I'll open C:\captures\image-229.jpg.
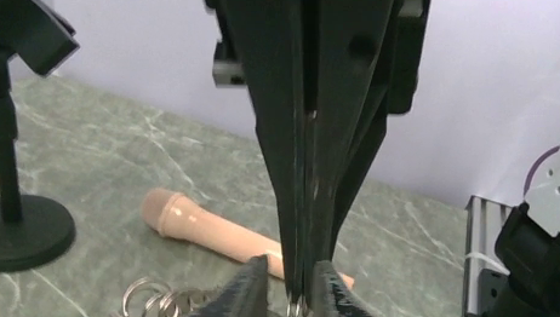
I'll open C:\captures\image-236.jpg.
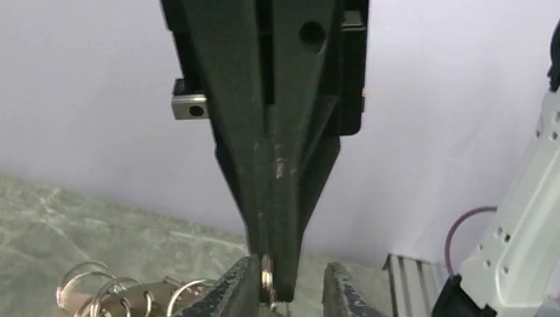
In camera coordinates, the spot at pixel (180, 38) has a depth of 190 mm.
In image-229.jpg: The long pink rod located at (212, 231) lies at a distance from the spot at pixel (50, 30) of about 234 mm.
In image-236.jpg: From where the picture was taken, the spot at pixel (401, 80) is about 686 mm away.
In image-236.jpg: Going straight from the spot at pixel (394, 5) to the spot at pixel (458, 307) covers 379 mm.
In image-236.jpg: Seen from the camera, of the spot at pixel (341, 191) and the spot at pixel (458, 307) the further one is the spot at pixel (341, 191).
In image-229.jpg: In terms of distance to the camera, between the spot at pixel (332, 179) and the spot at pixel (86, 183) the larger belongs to the spot at pixel (86, 183).
